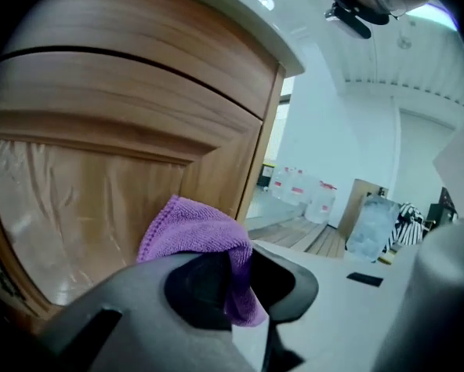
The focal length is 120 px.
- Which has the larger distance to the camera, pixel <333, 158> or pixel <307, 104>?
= pixel <307, 104>
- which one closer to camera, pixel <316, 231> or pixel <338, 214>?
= pixel <316, 231>
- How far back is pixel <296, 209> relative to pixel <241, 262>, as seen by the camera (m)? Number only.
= 1.3
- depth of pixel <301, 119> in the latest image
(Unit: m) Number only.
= 2.3
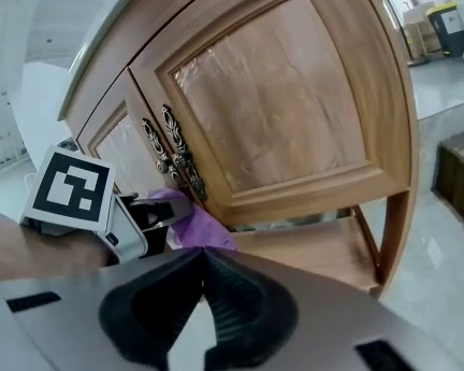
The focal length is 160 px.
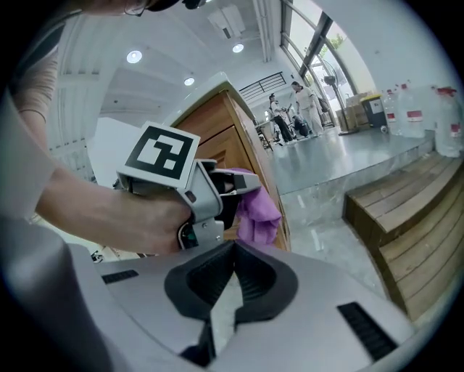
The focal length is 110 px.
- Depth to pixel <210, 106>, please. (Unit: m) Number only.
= 0.2
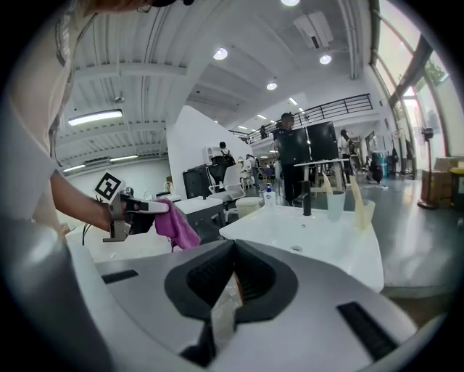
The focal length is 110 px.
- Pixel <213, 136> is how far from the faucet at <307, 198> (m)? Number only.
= 4.4
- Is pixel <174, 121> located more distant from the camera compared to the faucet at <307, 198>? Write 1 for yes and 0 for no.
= 1
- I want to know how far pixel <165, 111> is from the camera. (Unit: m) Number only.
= 2.2
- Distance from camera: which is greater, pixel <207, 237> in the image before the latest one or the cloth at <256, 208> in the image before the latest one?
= cloth at <256, 208> in the image before the latest one
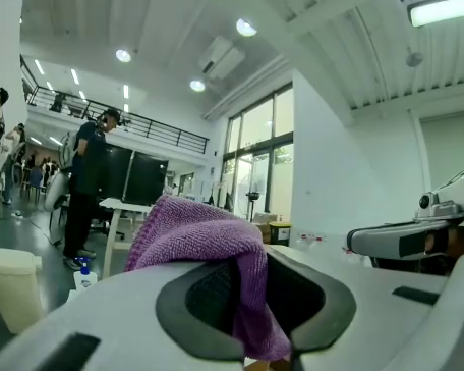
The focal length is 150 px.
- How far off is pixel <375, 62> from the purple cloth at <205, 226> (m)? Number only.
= 2.5
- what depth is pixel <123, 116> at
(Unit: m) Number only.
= 5.2
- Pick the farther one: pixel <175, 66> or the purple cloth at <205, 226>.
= pixel <175, 66>
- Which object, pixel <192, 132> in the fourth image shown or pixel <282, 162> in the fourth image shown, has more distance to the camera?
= pixel <192, 132> in the fourth image shown
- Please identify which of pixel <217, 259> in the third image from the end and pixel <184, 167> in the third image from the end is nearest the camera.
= pixel <217, 259> in the third image from the end
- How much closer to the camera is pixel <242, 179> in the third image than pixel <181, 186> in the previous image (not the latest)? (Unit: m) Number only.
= 2.5
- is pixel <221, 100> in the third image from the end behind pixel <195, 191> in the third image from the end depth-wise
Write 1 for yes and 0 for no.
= 1
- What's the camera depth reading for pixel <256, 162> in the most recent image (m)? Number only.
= 4.6
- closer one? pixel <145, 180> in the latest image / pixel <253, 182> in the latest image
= pixel <145, 180> in the latest image
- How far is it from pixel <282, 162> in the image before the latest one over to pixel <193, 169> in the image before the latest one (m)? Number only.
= 1.8
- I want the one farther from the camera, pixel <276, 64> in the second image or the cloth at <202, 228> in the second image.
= cloth at <202, 228> in the second image
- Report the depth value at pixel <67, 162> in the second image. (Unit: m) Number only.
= 0.1
